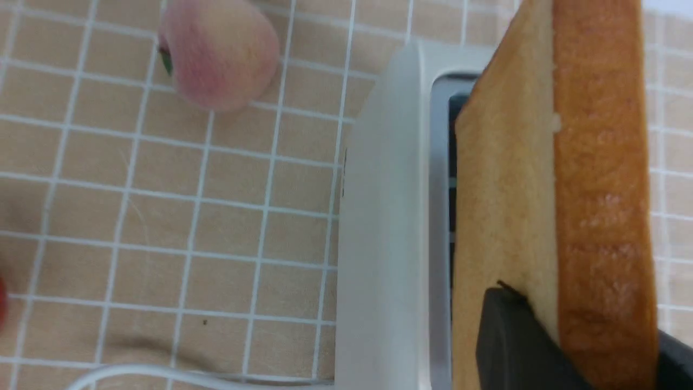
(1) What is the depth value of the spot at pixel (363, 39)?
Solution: 40.2 cm
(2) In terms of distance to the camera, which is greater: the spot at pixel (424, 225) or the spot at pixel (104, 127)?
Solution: The spot at pixel (104, 127)
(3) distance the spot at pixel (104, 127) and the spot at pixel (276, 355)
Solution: 19.8 cm
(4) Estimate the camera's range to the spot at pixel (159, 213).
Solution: 34.1 cm
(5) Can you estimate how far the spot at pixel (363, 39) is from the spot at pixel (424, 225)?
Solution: 25.1 cm
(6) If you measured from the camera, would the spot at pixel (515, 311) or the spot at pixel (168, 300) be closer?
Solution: The spot at pixel (515, 311)
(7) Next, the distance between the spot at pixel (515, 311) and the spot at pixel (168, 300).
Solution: 28.3 cm
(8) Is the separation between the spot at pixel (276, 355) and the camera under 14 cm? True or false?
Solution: False
